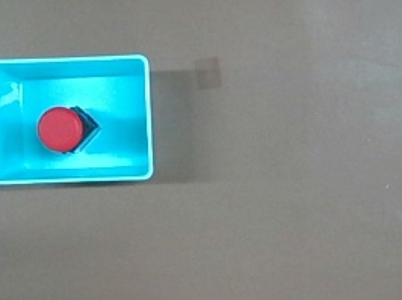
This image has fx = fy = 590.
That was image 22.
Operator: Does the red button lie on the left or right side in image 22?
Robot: Left
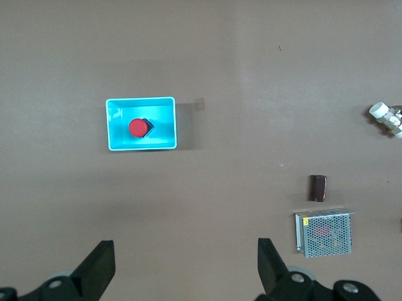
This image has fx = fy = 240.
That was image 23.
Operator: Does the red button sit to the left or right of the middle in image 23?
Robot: Left
